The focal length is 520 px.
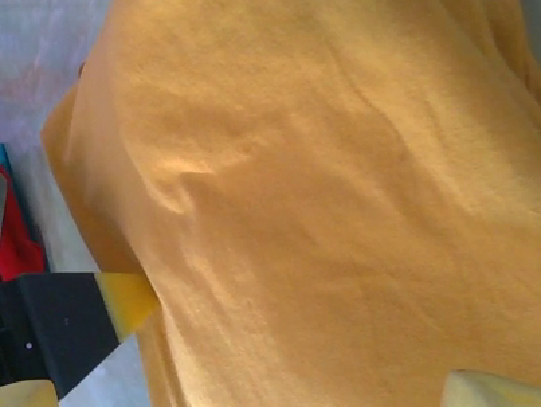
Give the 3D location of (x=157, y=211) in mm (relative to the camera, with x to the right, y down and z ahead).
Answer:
(-46, 3, 211)

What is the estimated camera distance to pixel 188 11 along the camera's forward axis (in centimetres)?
15.2

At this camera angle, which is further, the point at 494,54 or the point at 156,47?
the point at 156,47

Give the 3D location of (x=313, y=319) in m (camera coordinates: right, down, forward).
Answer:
(0.013, 0.037, 0.168)

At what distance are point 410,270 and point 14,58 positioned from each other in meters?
0.38

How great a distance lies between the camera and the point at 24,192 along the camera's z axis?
1.525ft

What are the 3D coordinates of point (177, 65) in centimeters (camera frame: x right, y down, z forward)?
(-3.0, -4.4, 16.6)

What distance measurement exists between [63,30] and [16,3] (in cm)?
8.5

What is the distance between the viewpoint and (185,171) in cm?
18.8

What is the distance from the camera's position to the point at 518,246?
12.5 centimetres

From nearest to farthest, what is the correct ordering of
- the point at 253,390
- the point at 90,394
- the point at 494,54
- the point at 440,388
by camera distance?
the point at 494,54 → the point at 440,388 → the point at 253,390 → the point at 90,394

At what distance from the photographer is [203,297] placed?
0.654ft

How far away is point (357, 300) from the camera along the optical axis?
0.16 metres

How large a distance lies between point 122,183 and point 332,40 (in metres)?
0.13

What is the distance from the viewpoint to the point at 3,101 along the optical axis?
45.3 centimetres

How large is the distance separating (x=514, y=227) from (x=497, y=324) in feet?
0.09

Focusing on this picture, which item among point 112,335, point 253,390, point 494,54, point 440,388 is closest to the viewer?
point 494,54

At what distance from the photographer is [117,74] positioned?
0.18 meters

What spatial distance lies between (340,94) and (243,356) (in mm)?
103

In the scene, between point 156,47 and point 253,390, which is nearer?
point 156,47

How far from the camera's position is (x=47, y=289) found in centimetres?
22.9

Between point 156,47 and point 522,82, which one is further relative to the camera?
point 156,47

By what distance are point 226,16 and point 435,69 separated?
0.06 m
